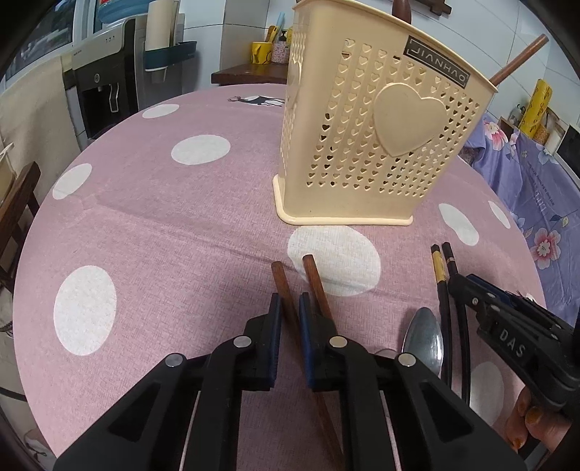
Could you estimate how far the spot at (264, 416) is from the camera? Approximately 0.089 m.
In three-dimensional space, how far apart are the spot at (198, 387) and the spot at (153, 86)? Approximately 0.789 m.
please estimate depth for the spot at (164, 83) Approximately 0.511 m.
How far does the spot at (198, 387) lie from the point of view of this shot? Approximately 0.062 m.
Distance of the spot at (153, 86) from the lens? Approximately 0.470 m.
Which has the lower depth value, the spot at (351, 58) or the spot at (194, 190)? The spot at (351, 58).
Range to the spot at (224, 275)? Approximately 0.136 m.
